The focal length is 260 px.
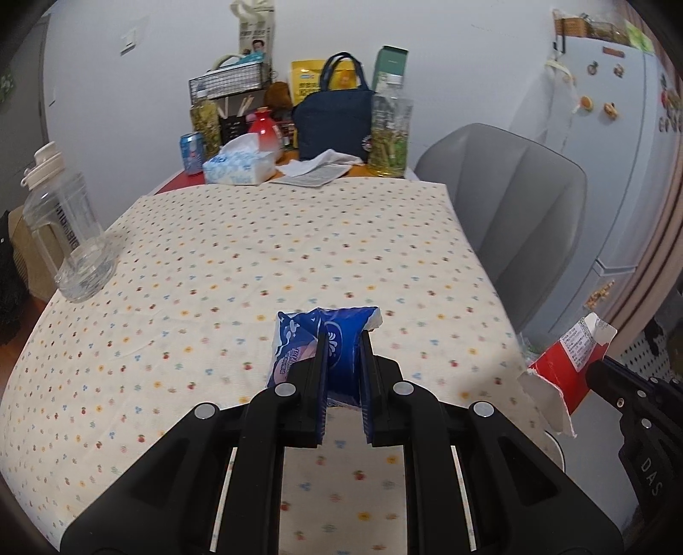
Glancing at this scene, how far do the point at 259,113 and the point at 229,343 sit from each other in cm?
55.9

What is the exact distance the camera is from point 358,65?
21.76 inches

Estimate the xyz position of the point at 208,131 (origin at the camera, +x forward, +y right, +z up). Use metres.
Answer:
(0.603, -0.381, 0.407)

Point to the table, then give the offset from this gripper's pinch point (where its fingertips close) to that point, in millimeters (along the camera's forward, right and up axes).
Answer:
(239, 239), offset (214, -140, 81)

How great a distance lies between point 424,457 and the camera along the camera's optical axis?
0.048 m

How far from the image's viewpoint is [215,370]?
19.7 cm

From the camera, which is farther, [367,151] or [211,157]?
[211,157]

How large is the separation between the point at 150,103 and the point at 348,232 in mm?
1048

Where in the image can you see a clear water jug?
(64,239)

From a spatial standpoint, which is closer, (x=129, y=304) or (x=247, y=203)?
(x=129, y=304)

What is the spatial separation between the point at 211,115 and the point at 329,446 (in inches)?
31.87

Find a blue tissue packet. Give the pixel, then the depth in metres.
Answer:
(337,329), 0.115 metres

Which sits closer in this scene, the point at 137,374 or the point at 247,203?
the point at 137,374

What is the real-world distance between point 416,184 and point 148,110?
42.15 inches

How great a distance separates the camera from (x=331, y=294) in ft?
0.890

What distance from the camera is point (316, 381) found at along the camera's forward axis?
7.9 cm

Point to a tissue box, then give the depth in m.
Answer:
[239, 167], 0.461 m

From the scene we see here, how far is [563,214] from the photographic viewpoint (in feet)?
1.229

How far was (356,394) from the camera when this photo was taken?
10.1cm

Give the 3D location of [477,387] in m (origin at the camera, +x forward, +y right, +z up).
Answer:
(0.189, 0.118, -0.098)

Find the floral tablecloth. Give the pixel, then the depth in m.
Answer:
(299, 273), 0.294 m

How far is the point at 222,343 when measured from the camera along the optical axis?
0.720ft
